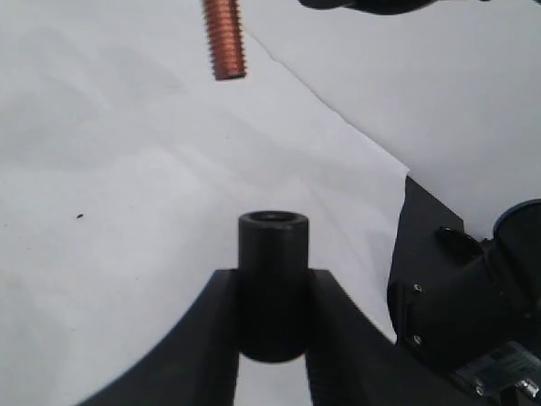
### depth from camera for the sleeve near (275,250)
[inches]
4.2

### depth from camera for pixel (111,28)
[inches]
17.5

### depth from camera for pixel (27,102)
[inches]
12.6

